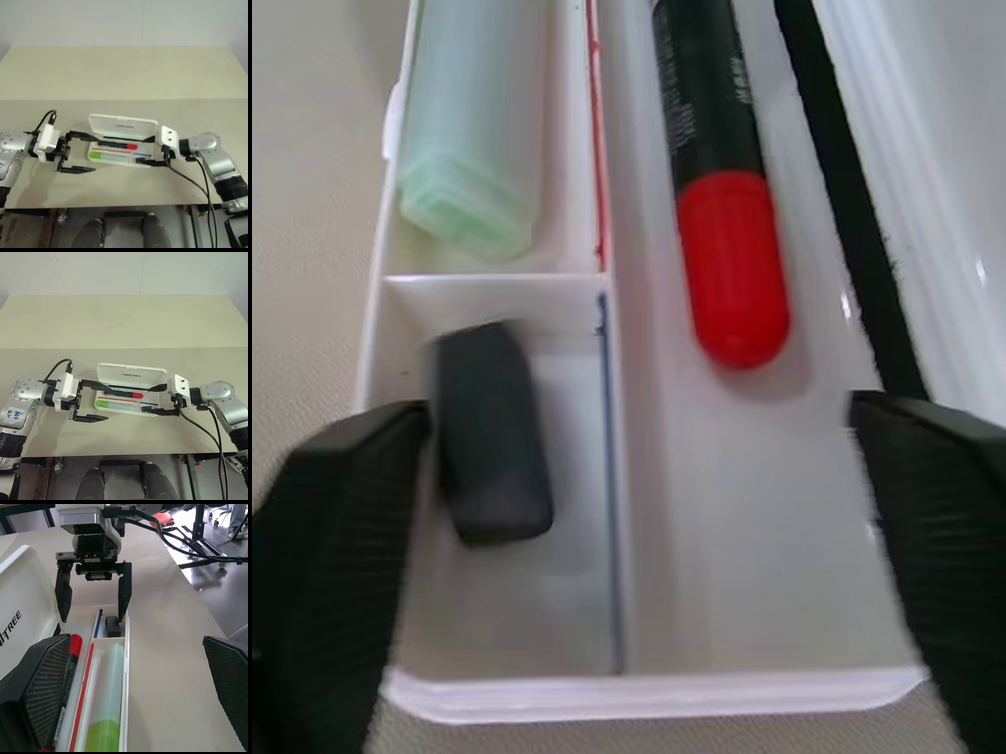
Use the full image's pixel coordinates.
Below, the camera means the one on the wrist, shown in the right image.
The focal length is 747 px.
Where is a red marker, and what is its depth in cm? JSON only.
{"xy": [712, 160], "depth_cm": 14.3}
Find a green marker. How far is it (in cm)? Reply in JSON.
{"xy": [478, 75], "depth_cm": 14.8}
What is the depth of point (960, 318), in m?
0.12
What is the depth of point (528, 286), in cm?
13.0
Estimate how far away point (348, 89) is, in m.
0.18
